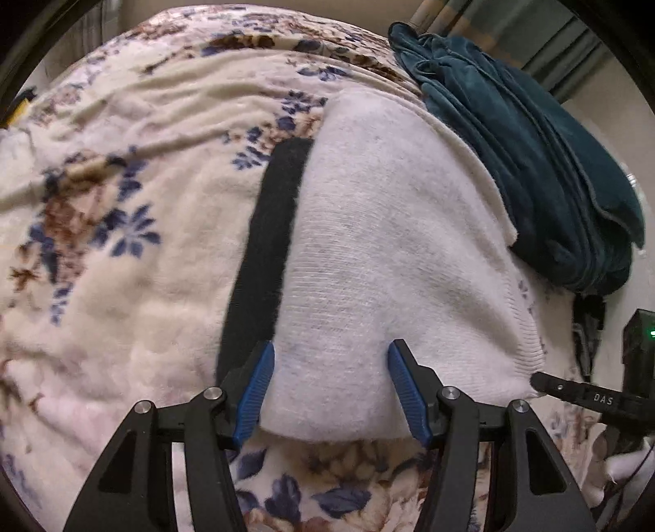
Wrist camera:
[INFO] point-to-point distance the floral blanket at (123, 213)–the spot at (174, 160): 7.2 centimetres
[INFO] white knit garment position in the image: (389, 262)
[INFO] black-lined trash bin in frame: false
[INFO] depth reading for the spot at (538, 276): 35.8 centimetres
